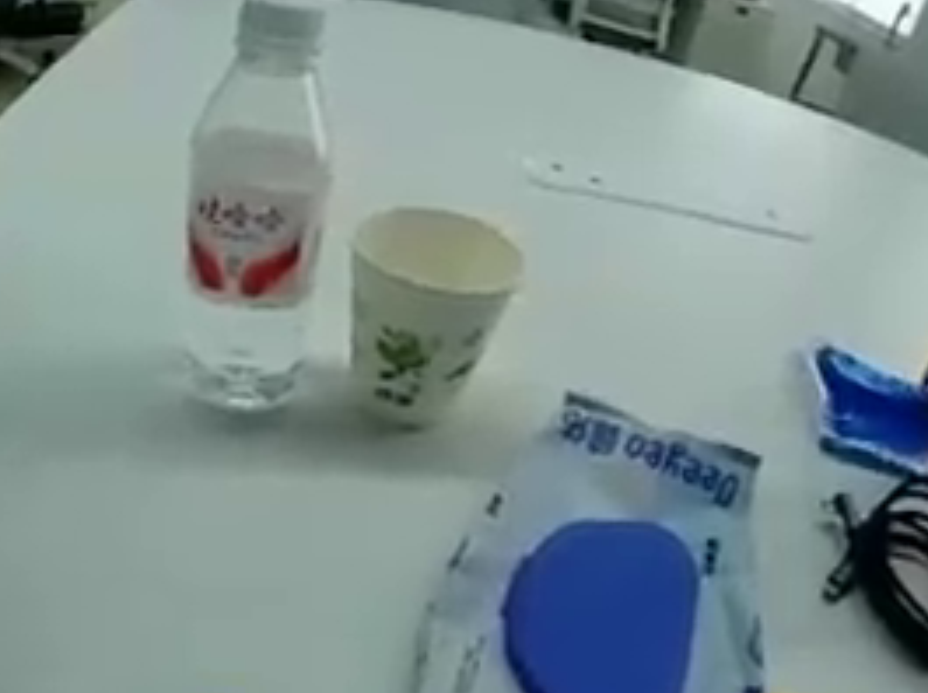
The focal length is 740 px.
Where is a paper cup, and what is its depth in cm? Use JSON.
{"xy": [421, 309], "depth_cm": 28.6}
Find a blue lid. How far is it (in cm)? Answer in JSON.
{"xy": [579, 638], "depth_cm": 25.7}
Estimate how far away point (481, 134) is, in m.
0.63
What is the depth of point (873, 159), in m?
1.09
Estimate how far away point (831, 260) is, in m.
0.65
